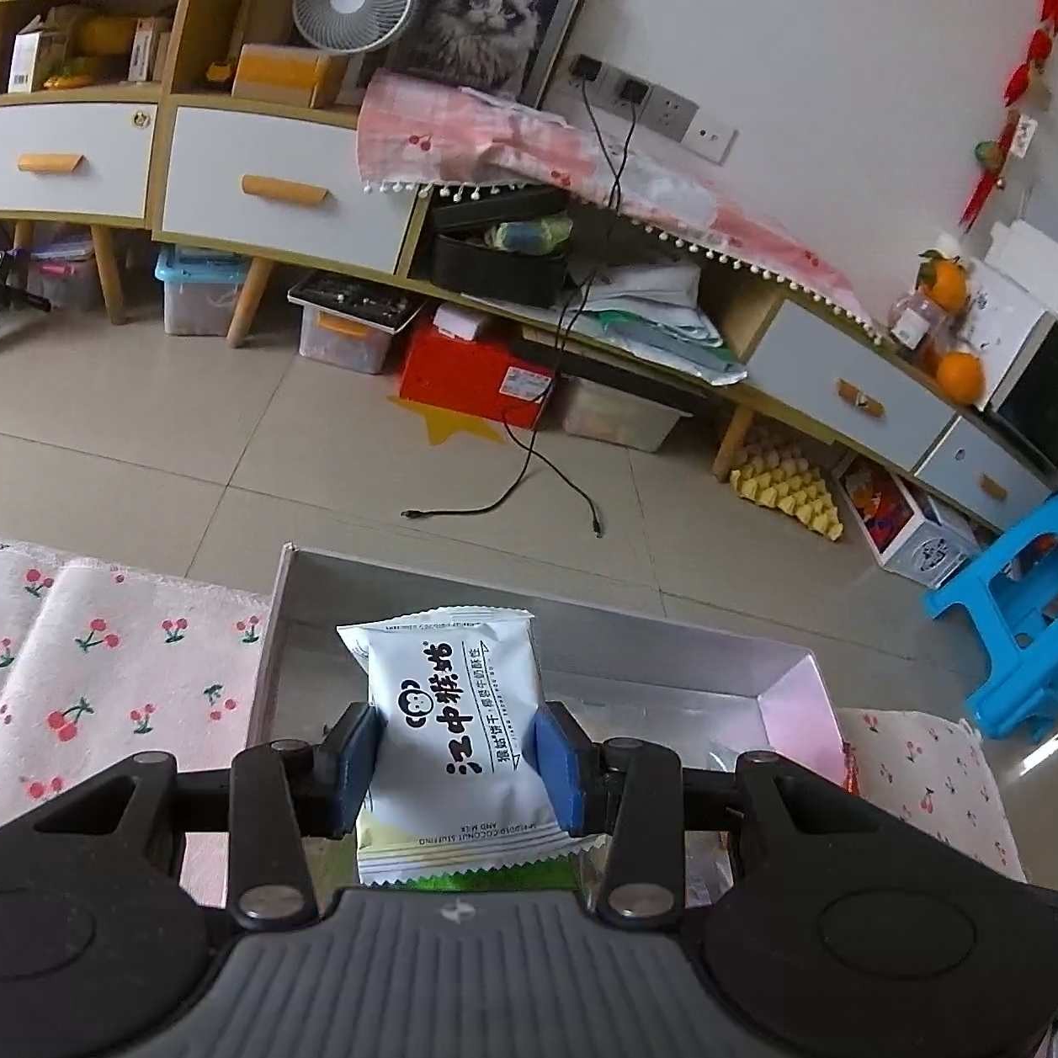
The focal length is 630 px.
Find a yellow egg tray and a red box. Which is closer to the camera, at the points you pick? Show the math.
Yellow egg tray: at (771, 472), depth ≈ 111.6 cm
Red box: at (476, 378), depth ≈ 92.9 cm
Depths: 92.9 < 111.6
Answer: red box
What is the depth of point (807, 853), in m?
0.063
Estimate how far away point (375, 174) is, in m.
0.695
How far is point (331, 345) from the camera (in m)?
0.936
